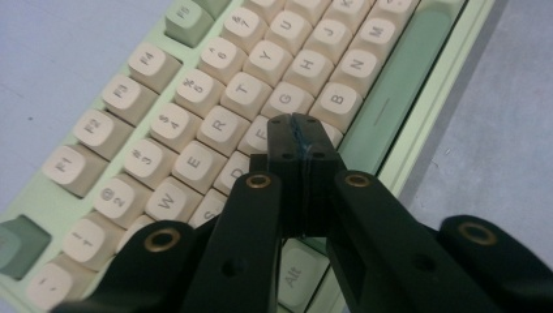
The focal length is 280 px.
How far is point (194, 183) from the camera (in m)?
0.114
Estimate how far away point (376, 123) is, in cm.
11.3
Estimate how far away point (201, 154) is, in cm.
11.6
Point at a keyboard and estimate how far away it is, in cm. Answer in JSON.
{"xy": [196, 84], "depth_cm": 12.3}
